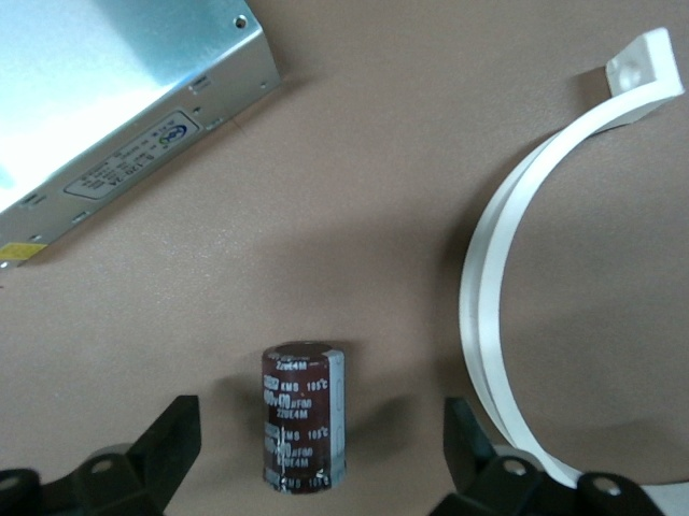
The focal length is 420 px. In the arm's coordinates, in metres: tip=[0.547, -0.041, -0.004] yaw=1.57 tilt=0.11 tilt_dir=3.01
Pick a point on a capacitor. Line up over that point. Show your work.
Capacitor: pixel (304, 414)
Where the gripper would land: (321, 420)
Error right in the image ≈ -0.005 m
Error up in the image ≈ 0.011 m
Image right, in the arm's axes = (cos(yaw), sin(yaw)) = (cos(1.57), sin(1.57)) = (0.001, 1.000)
Image up, in the arm's axes = (-sin(yaw), cos(yaw)) = (-1.000, 0.001)
Move = error right × image right + error up × image up = -0.005 × (0.001, 1.000) + 0.011 × (-1.000, 0.001) = (-0.011, -0.005) m
New position = tip + move = (0.547, -0.041) + (-0.011, -0.005) = (0.536, -0.046) m
Distance to move = √((-0.011)² + (-0.005)²) = 0.012 m
Lined up already (within 0.02 m)? 0.012 < 0.02, so yes
